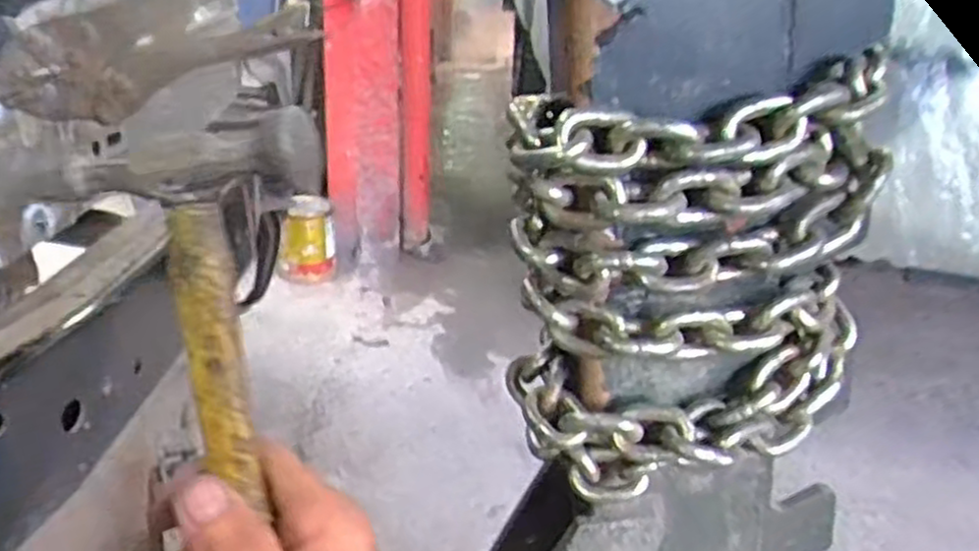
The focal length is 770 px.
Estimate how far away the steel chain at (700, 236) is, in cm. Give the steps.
Opposite edges: (627, 112), (627, 500)
True span ~ 22.2 cm
Span in pixels = 500 - 112 = 388 px
Distance = focal length * true span / span in pixels = 770 * 22.2 / 388 = 44.1 cm
